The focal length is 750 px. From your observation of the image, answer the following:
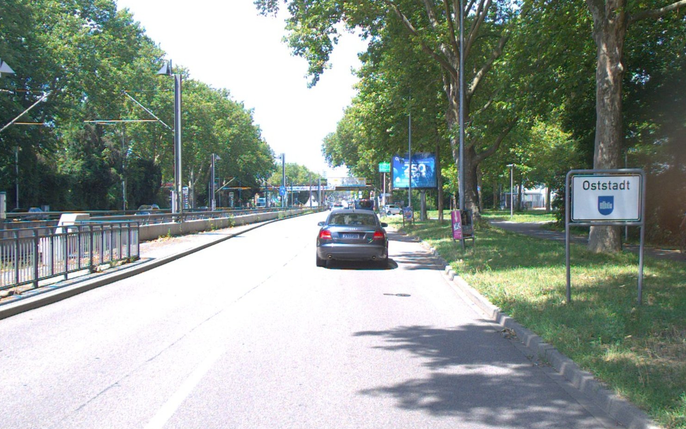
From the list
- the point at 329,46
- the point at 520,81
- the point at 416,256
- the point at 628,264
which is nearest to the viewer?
the point at 628,264

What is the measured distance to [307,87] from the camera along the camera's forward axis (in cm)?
3260

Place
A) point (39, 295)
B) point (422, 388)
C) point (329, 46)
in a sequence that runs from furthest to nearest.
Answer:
point (329, 46)
point (39, 295)
point (422, 388)

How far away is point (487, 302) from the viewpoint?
1158 centimetres

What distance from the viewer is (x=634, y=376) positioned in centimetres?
621

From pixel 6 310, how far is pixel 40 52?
160ft

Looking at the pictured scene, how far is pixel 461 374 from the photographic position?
703cm

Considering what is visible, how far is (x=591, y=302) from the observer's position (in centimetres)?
1021

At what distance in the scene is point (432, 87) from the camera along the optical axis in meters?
46.5

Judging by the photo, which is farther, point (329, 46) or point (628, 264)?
point (329, 46)

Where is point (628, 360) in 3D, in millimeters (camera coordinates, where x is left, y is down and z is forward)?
(-2635, 1279, 6800)

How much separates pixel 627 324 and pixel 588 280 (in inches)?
193

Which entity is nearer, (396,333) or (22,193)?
(396,333)

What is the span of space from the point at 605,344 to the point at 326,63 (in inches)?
1015

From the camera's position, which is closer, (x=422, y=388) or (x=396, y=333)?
(x=422, y=388)

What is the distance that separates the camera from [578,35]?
21.6m

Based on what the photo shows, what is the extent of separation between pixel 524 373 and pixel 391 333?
2.65 meters

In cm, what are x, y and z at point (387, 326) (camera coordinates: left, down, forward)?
(-60, 141, 990)

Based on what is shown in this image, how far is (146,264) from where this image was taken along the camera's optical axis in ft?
60.9

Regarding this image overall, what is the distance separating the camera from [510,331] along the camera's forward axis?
935cm

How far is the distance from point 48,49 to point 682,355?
5524 centimetres

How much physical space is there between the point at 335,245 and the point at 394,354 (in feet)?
32.3

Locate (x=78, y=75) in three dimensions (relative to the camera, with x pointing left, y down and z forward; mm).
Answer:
(23481, -11820, 67389)
